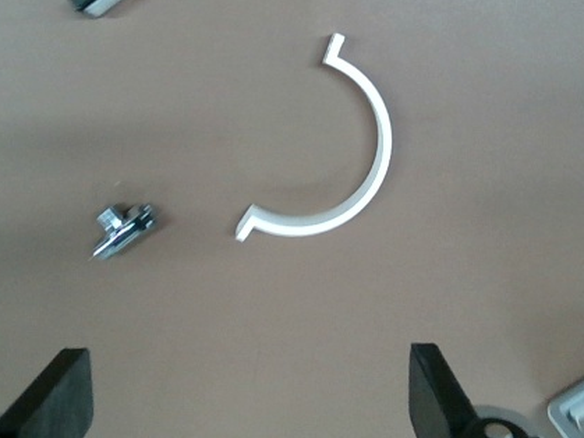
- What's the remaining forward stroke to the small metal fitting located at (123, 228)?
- About 30 cm along the axis.
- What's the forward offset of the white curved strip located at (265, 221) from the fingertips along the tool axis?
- Approx. 31 cm.
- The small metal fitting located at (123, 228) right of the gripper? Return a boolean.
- false
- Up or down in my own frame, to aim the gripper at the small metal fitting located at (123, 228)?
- It's down in the gripper's frame.
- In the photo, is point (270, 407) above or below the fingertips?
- Point (270, 407) appears below the fingertips in the photo.
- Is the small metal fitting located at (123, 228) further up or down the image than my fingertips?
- The small metal fitting located at (123, 228) is further up in the image.
